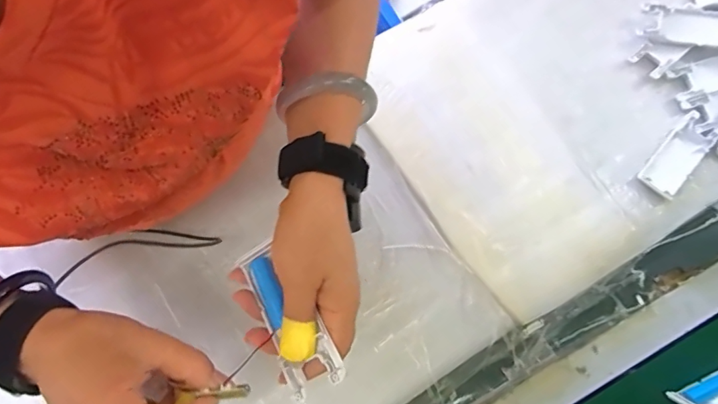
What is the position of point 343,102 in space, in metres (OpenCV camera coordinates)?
(-0.012, -0.067, 0.307)

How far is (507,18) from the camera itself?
0.559 metres

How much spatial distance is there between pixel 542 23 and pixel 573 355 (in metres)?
0.374

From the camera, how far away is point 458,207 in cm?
50.4

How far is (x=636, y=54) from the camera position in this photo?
1.835 feet

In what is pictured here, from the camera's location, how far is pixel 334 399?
45.1cm

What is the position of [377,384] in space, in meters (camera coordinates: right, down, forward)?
(0.017, 0.185, 0.461)

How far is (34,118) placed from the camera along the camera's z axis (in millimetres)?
205

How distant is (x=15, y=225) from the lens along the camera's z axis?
23.7cm

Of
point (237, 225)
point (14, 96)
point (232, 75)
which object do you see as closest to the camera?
point (14, 96)

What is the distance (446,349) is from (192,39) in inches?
15.16

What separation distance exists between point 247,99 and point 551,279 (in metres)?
0.379

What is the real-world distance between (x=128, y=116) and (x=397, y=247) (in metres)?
0.325

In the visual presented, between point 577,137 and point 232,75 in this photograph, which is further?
point 577,137

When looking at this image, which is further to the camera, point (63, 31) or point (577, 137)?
point (577, 137)

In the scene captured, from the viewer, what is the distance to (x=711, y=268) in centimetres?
52.0

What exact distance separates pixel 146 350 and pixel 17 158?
128 mm

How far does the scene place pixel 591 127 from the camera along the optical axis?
53.4 cm

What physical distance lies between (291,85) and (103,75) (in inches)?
5.54

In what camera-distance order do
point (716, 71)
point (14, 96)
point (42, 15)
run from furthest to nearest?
1. point (716, 71)
2. point (14, 96)
3. point (42, 15)

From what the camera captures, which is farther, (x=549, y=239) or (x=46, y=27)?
(x=549, y=239)

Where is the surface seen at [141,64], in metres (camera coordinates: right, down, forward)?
(-0.110, -0.069, 0.222)

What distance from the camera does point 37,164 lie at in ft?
0.760
